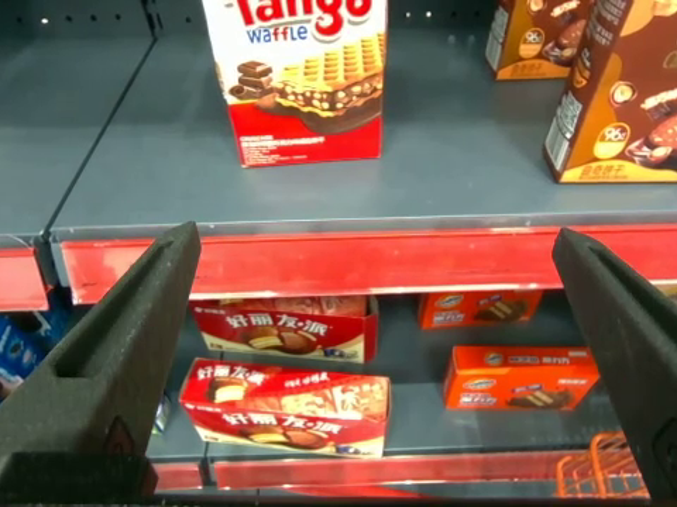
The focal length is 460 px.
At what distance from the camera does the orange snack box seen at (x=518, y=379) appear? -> Roughly 0.559 m.
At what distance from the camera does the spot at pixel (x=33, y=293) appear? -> Roughly 0.280 m.
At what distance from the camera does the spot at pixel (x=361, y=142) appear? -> Roughly 0.306 m.
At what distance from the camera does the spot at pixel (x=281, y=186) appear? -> Roughly 0.298 m.
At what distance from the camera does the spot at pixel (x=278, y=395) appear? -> Roughly 0.511 m.
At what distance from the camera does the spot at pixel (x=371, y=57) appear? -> Roughly 0.264 m.
